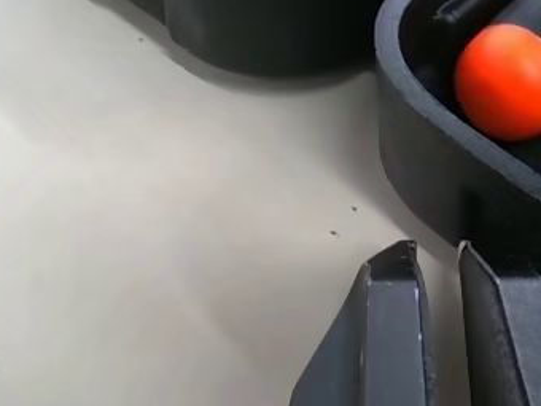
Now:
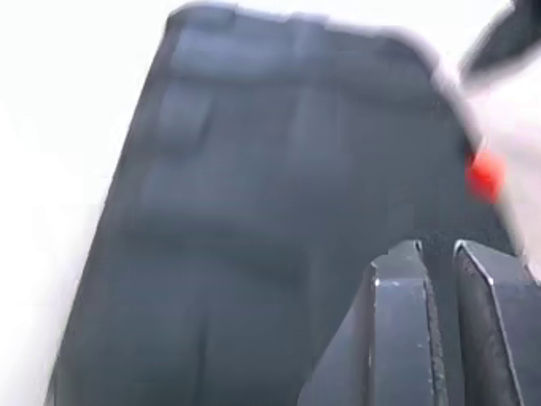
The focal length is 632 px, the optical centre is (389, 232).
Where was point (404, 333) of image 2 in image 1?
on the gripper
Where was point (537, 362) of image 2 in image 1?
on the gripper
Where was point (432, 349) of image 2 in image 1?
on the gripper
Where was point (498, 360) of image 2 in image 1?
on the gripper
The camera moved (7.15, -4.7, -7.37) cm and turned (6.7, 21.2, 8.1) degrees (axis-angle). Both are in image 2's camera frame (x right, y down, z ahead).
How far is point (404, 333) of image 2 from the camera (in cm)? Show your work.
Same point in image 1: it moves with the camera, so can't triangulate
Depth ≈ 7.0 cm
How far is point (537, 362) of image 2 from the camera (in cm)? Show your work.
Same point in image 1: it moves with the camera, so can't triangulate
Depth ≈ 6.6 cm
